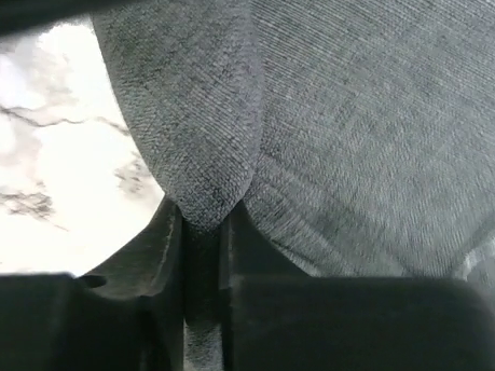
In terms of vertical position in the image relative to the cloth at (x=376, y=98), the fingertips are further down.
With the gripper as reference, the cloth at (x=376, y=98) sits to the right.
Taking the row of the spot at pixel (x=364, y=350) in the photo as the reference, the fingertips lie above it.
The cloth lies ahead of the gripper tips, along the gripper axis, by 11 millimeters.
